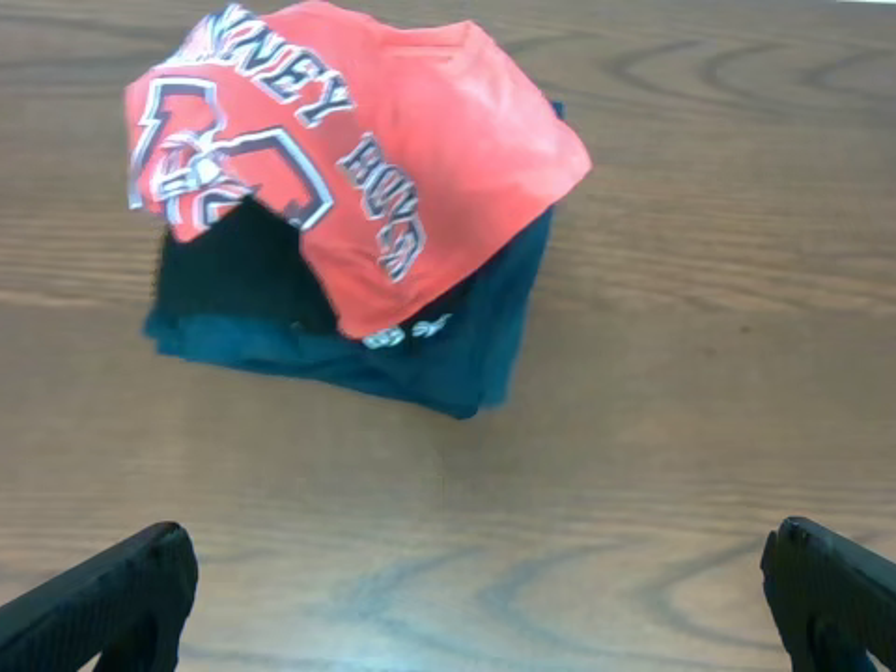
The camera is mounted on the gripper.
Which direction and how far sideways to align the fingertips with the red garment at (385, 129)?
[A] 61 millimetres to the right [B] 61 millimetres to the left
B
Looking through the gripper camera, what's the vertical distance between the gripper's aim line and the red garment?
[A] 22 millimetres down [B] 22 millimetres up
B
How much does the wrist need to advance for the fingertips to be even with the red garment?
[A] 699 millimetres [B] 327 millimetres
B
